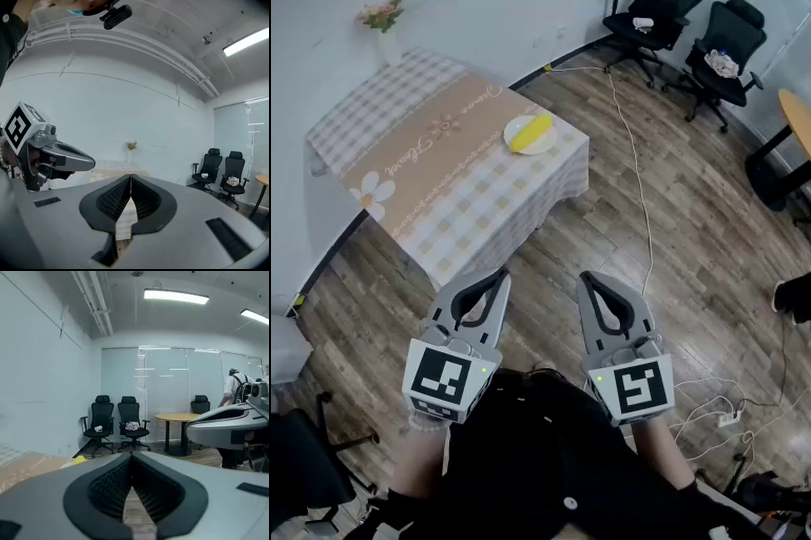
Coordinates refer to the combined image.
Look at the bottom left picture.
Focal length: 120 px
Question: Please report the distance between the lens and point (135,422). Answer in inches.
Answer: Roughly 103.3 in

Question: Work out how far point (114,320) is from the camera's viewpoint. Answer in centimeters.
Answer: Roughly 278.3 cm

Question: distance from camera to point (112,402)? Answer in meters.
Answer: Roughly 2.968 m

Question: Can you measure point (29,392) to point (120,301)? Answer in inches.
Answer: Roughly 121.8 in

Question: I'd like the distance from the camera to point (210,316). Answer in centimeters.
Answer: Roughly 286.0 cm

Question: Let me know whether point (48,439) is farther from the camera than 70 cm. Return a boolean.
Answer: True

